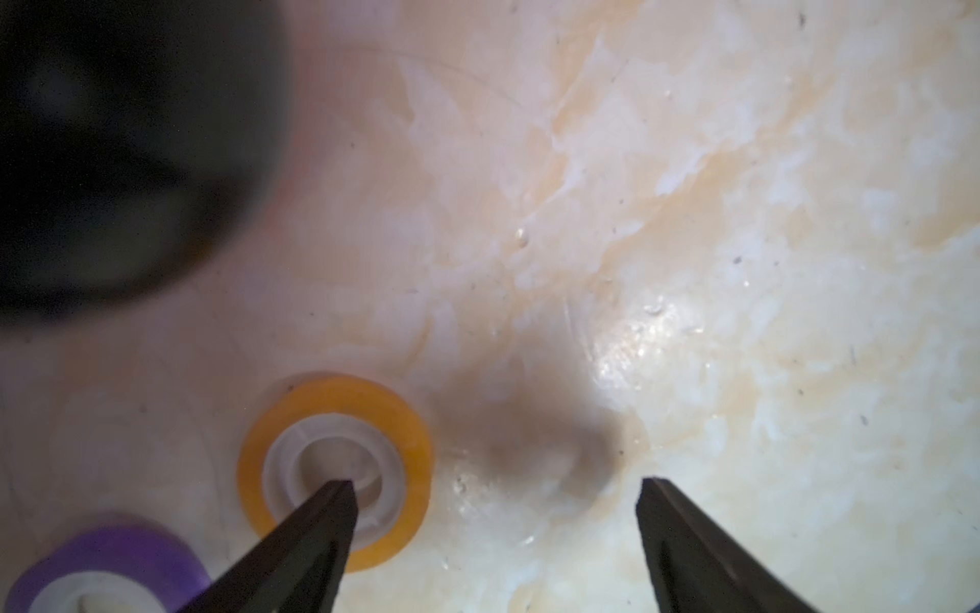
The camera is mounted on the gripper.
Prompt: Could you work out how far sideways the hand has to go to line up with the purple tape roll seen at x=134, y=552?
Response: 104 millimetres left

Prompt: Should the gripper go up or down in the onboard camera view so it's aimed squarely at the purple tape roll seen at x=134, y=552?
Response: down

